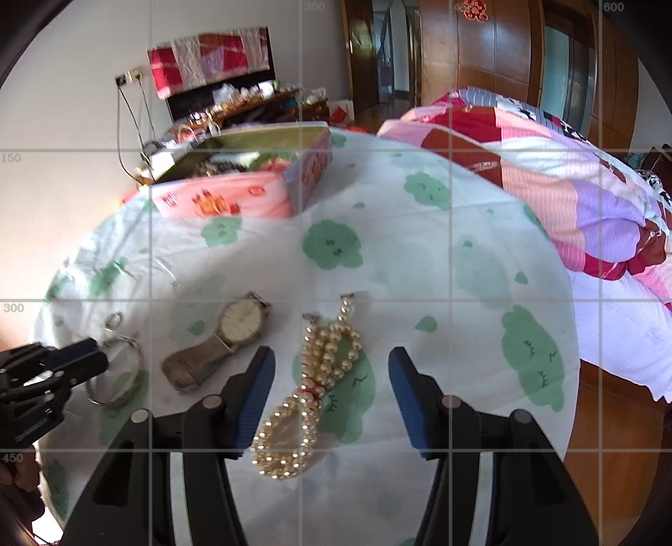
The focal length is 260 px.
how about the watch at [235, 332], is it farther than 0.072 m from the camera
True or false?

true

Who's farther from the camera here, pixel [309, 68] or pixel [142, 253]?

pixel [309, 68]

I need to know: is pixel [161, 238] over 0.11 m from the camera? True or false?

true

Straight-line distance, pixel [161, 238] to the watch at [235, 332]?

0.178 m

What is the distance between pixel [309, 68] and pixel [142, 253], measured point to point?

2.581 m

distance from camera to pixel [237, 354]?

0.147 m

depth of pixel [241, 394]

0.079 m

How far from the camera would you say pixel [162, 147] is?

1.147 m

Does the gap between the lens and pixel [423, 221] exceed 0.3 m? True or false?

false

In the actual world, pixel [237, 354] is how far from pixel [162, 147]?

1.636 m

